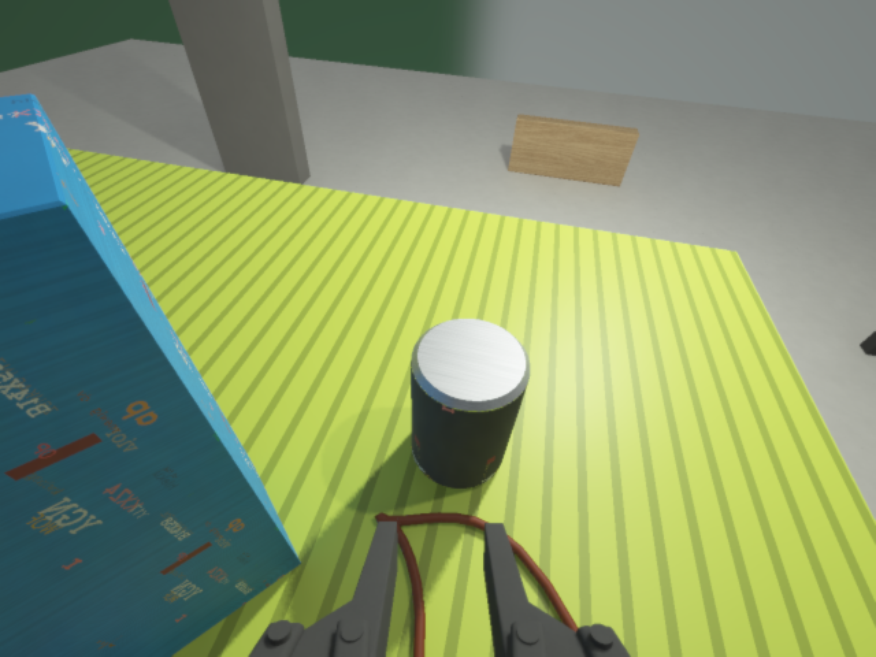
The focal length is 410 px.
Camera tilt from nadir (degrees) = 45
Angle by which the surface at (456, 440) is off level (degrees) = 90
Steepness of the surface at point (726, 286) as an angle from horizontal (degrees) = 0
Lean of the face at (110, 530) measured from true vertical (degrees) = 0
